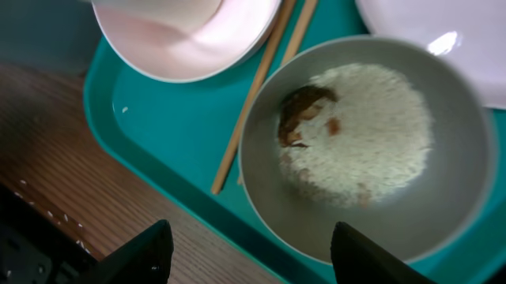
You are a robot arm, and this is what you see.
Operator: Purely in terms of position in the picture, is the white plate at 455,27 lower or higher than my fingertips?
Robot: higher
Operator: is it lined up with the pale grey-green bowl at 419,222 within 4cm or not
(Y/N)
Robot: N
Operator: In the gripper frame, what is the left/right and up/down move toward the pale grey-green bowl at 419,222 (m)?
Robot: right 0.092m and down 0.027m
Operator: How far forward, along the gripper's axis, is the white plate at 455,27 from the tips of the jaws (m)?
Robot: ~0.090m
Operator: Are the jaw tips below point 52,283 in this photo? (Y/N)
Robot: N
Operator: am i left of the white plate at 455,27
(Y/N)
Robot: Y
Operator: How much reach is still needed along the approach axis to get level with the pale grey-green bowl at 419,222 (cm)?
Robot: ~3.6cm
